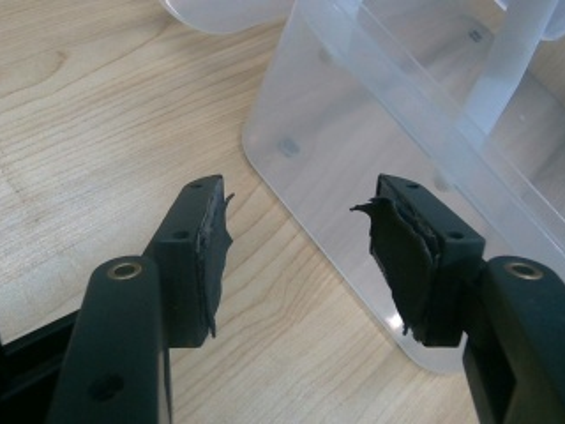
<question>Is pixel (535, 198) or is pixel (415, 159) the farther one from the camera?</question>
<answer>pixel (415, 159)</answer>
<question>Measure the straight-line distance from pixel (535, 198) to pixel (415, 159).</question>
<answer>3.9cm</answer>
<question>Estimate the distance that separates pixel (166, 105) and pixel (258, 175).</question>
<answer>6.3cm</answer>
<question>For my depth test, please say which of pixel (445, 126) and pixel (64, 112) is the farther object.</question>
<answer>pixel (64, 112)</answer>
